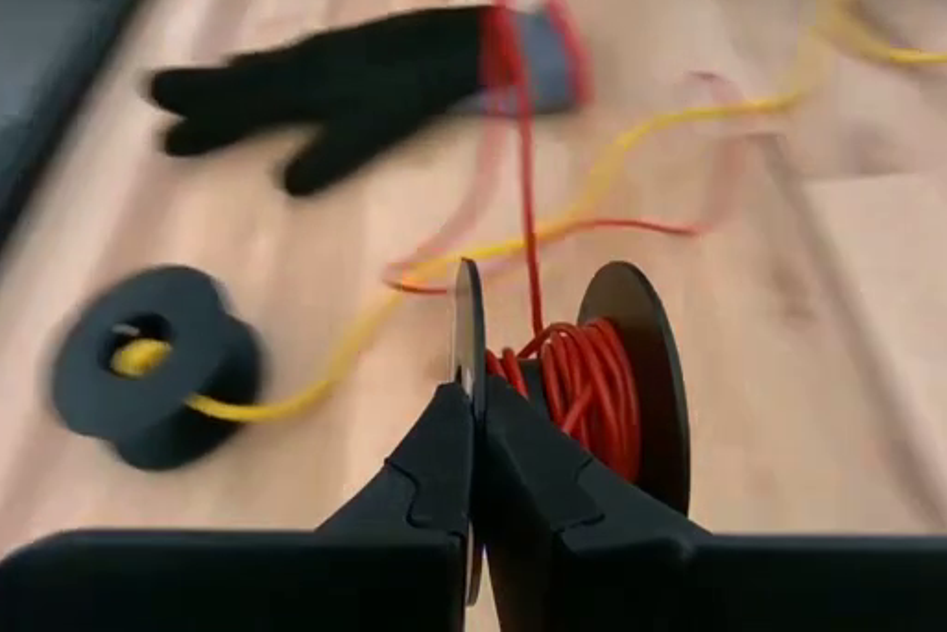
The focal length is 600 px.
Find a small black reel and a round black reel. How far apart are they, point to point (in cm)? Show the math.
Small black reel: pixel (119, 409), depth ~ 18.9 cm
Round black reel: pixel (665, 422), depth ~ 11.5 cm
Gap across the image ~ 14.3 cm
Depth gap = 18.9 - 11.5 = 7.4 cm
Total distance = sqrt(gap across the image**2 + depth gap**2) = sqrt(14.3**2 + 7.4**2) = 16.1 cm
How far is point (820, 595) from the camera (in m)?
0.035
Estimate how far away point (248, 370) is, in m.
0.226
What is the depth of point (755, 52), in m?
0.285
